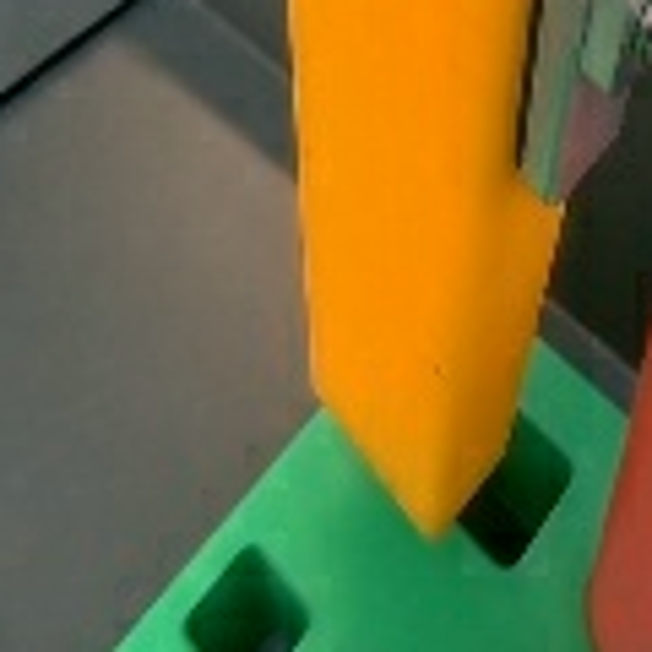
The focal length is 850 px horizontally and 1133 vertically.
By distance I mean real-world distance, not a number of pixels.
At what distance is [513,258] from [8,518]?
8.94 inches

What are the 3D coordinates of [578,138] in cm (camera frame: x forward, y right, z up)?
(12.8, 3.9, 2.2)

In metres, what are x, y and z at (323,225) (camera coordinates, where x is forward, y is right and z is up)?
(0.189, 0.000, 0.017)

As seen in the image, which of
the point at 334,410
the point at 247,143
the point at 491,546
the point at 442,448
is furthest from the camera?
the point at 247,143

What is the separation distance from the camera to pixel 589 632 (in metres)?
0.231

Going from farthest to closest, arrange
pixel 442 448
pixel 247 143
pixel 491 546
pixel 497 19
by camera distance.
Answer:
pixel 247 143 → pixel 491 546 → pixel 442 448 → pixel 497 19

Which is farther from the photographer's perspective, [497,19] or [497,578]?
[497,578]

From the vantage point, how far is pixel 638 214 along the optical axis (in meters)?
0.300

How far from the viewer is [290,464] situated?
0.867 feet

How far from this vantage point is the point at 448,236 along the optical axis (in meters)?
0.154

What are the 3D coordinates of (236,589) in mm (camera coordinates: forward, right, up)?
(260, -25, -57)

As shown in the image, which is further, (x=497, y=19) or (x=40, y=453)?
(x=40, y=453)

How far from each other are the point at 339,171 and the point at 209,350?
7.21 inches

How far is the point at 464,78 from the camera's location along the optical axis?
129 mm

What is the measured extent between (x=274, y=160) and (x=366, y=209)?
0.733ft

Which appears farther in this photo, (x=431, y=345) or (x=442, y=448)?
(x=442, y=448)

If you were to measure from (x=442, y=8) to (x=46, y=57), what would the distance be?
13.64 inches

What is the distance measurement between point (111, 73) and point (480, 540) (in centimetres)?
25.5

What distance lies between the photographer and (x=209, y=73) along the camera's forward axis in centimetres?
41.9

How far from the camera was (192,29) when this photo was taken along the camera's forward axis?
0.435 metres

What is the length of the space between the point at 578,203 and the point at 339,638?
156 mm

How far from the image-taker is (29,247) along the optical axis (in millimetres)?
379

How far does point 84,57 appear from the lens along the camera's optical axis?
0.433m
